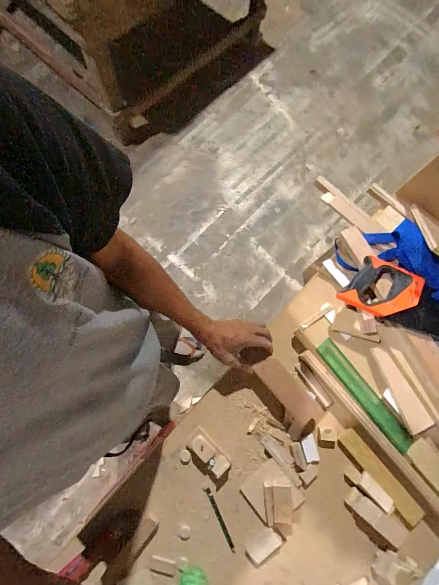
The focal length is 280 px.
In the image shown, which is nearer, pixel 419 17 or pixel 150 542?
pixel 150 542

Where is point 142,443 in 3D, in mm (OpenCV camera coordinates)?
(-349, 682, 1271)

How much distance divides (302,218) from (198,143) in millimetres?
723

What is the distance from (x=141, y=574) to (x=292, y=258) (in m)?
1.31

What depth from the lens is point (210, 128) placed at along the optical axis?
1599 millimetres

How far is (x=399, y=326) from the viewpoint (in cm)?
57.5

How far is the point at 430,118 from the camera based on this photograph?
59.94 inches

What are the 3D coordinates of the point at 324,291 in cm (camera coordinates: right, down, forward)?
(23.9, -0.1, 63.9)

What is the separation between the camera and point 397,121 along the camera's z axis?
5.178ft

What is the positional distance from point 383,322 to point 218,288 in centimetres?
94.3

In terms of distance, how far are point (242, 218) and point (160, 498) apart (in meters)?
1.31

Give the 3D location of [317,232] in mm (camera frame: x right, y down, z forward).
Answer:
(522, -318, 1501)

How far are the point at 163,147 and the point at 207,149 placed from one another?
0.826 feet

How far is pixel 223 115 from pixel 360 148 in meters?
0.80

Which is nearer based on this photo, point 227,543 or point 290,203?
point 227,543

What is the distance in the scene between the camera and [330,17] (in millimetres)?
1537

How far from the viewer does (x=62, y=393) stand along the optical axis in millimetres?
275

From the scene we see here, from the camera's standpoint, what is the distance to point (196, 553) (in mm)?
533

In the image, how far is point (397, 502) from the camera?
0.54 metres

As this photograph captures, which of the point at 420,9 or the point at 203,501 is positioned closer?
the point at 203,501

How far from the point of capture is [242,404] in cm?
59.2
